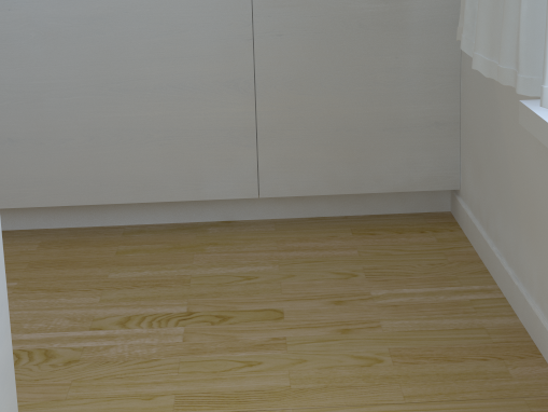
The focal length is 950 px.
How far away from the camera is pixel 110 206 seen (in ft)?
9.61

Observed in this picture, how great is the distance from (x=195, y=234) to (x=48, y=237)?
0.44 metres

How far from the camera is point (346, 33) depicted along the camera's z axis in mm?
2690

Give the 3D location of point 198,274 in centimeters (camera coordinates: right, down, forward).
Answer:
(-20, 18, 257)

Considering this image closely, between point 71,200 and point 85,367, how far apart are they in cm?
81

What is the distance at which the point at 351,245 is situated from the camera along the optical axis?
8.97ft

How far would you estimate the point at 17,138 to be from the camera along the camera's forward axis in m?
2.76

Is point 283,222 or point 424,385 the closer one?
point 424,385

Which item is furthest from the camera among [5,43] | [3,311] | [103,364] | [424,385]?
[5,43]

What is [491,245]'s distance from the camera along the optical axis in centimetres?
249

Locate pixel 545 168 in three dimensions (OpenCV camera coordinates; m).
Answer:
(0.57, -0.08, 2.00)

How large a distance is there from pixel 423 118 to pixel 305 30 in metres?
0.44

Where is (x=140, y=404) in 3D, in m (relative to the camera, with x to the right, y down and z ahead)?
(-0.26, 0.39, 1.97)

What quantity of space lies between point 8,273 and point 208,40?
837 millimetres

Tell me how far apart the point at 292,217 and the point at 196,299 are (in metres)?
0.62

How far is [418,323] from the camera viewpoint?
2.26m

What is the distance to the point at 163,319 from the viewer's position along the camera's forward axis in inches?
91.5

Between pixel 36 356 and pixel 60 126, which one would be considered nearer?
pixel 36 356

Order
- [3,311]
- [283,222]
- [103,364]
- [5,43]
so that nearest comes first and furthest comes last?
[3,311], [103,364], [5,43], [283,222]

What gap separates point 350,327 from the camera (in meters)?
2.25

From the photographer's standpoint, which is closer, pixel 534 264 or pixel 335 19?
pixel 534 264

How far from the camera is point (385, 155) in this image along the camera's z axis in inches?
111

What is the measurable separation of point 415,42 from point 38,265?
4.02ft
